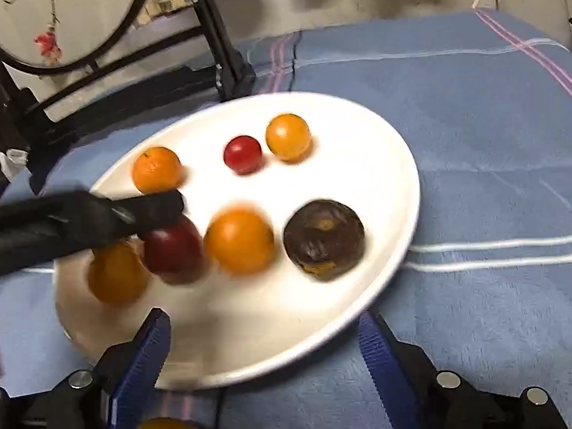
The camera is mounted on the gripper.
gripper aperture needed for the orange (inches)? ~1.6 inches
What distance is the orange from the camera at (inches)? ~6.8 inches
